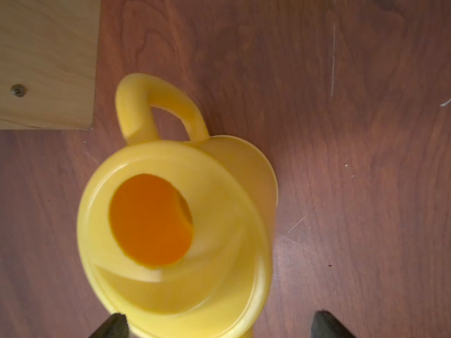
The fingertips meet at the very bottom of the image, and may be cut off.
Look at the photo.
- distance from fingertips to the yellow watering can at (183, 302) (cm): 2
